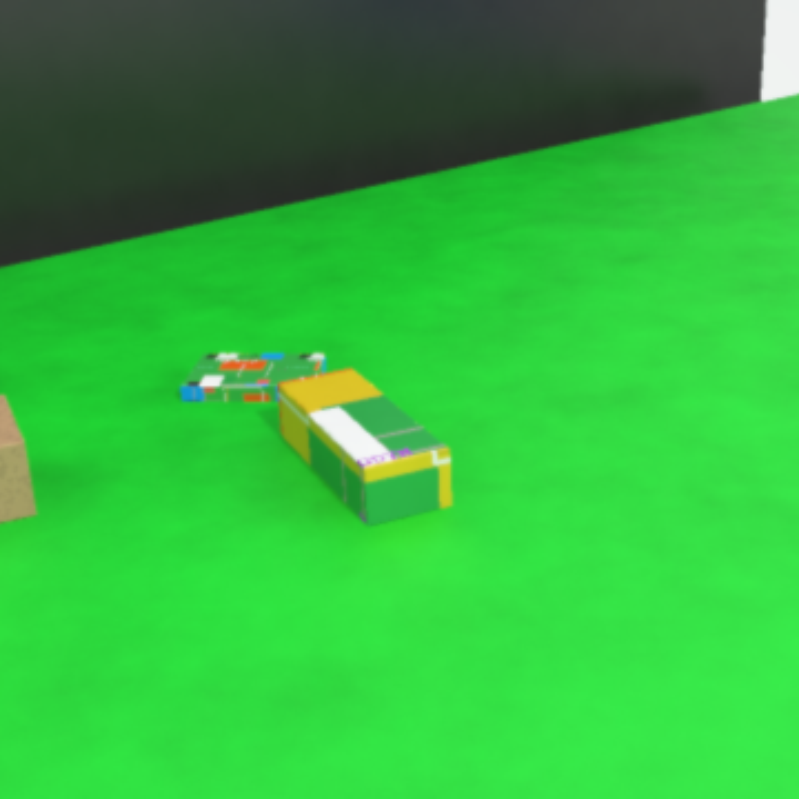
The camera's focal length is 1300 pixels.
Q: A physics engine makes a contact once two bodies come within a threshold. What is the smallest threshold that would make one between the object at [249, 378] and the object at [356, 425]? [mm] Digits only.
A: 32
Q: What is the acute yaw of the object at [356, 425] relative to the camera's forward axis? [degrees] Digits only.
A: 23
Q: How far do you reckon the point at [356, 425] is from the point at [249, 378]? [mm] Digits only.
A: 122
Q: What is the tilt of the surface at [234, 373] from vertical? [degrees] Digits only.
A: 89
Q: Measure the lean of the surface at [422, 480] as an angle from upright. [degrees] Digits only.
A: 0
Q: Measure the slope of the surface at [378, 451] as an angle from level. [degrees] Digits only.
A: 1
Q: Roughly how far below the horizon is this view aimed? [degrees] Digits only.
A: 22
